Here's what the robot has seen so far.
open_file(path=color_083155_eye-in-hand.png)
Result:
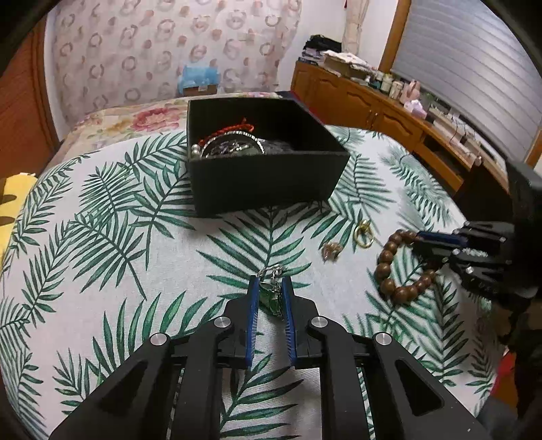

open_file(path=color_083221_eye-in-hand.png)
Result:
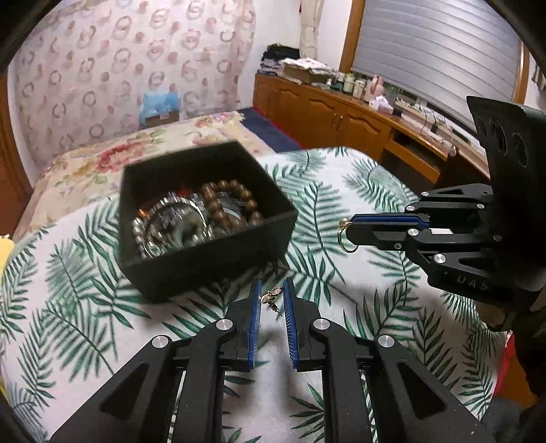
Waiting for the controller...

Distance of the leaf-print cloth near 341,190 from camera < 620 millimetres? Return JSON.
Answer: {"result": true}
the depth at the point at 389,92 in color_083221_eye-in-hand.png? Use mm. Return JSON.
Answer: {"result_mm": 1119}
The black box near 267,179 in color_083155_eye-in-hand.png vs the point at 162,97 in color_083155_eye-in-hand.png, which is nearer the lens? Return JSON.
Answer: {"result": "black box near 267,179 in color_083155_eye-in-hand.png"}
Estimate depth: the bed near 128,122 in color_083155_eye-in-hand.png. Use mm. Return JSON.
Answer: {"result_mm": 791}
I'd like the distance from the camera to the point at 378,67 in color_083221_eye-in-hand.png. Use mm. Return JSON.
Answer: {"result_mm": 1158}
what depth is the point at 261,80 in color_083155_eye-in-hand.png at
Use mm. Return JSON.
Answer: {"result_mm": 1676}
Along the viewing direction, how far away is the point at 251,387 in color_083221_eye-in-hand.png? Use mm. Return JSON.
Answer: {"result_mm": 115}
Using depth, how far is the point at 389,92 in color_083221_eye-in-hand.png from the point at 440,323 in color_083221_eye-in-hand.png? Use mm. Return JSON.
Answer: {"result_mm": 1629}
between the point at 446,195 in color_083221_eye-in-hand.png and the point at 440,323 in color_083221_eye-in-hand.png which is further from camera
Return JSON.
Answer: {"result": "point at 440,323 in color_083221_eye-in-hand.png"}
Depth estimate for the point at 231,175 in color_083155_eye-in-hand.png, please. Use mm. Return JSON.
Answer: {"result_mm": 139}
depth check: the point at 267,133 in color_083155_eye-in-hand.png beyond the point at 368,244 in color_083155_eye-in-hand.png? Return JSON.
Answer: {"result": true}
